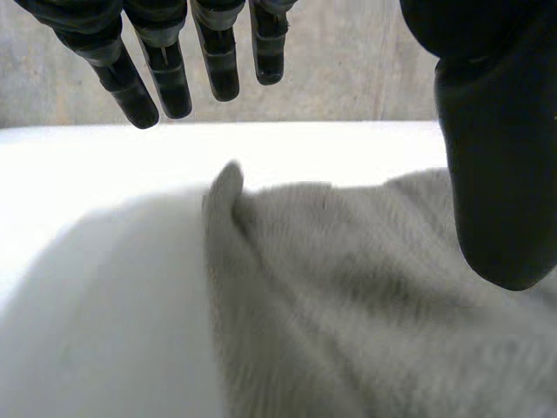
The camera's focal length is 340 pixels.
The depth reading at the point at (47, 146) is 34.9 cm.
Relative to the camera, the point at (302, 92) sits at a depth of 52.5 cm.
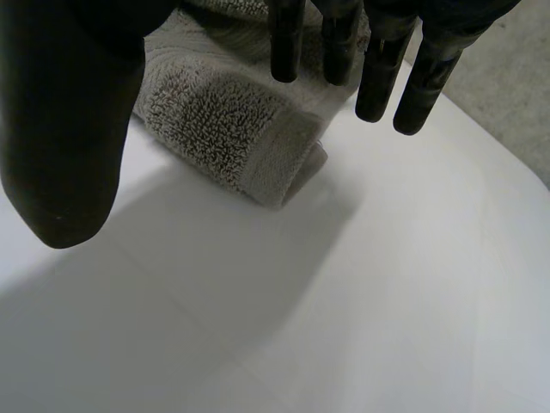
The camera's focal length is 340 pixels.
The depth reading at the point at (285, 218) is 18.8 cm.
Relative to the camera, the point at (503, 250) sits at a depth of 30.0 cm.
